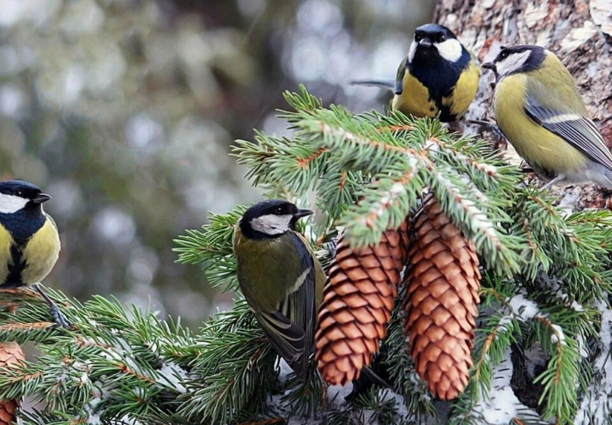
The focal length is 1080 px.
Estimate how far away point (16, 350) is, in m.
0.640
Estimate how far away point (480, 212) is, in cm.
50.8
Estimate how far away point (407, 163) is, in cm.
52.1
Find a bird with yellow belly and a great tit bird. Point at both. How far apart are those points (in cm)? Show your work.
Bird with yellow belly: pixel (433, 76), depth ≈ 74.6 cm
Great tit bird: pixel (280, 277), depth ≈ 68.2 cm
Gap across the image ≈ 17.1 cm
Depth gap = 74.6 − 68.2 = 6.4 cm
Total distance = √(gap across the image² + depth gap²) = √(17.1² + 6.4²) = 18.3 cm
